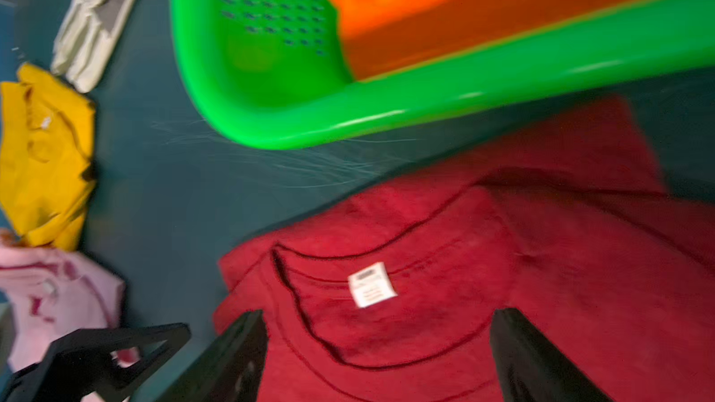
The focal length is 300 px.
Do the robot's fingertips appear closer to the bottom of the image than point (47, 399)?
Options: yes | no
no
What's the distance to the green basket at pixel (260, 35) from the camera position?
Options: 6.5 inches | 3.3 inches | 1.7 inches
6.5 inches
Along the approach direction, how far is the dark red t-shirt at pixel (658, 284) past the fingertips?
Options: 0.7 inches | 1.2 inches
1.2 inches
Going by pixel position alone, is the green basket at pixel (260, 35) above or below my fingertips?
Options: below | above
above
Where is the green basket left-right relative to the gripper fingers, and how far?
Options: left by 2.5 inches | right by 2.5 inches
left by 2.5 inches
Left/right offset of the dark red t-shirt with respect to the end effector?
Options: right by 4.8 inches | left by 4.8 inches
right by 4.8 inches
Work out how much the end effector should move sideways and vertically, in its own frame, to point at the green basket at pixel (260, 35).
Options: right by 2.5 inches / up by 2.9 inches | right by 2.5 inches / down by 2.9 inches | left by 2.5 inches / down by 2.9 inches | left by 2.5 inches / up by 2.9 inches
left by 2.5 inches / up by 2.9 inches
